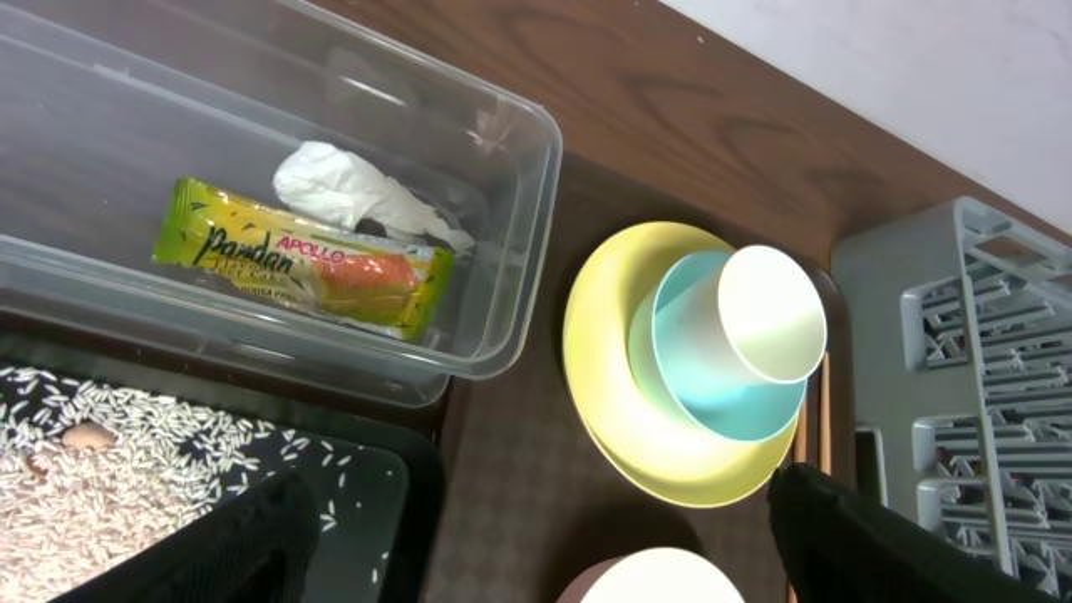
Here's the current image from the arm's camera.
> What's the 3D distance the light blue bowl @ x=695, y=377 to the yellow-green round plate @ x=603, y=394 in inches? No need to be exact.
Approximately 2 inches.
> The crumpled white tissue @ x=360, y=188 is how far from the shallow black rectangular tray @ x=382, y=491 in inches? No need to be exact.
Approximately 6 inches.
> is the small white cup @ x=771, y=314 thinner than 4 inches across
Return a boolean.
True
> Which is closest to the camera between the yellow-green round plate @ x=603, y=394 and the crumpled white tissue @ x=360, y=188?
The crumpled white tissue.
